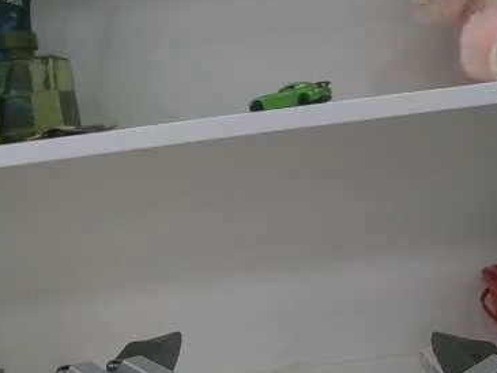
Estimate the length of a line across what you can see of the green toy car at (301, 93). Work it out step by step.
True span ≈ 7.6 cm
Opposite edges: (252, 100), (329, 90)
Apparent span = √((329 − 252)² + (100 − 90)²) = 78 px
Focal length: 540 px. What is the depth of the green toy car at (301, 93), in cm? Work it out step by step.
Depth = focal length × true span ÷ apparent span = 540 × 7.6 ÷ 78 = 52.6 cm
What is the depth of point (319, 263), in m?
0.720
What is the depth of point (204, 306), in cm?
72.8
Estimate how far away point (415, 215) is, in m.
0.711
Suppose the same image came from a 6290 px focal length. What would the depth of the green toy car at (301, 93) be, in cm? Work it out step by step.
Depth = focal length × true span ÷ apparent span = 6290 × 7.6 ÷ 78 = 612.9 cm
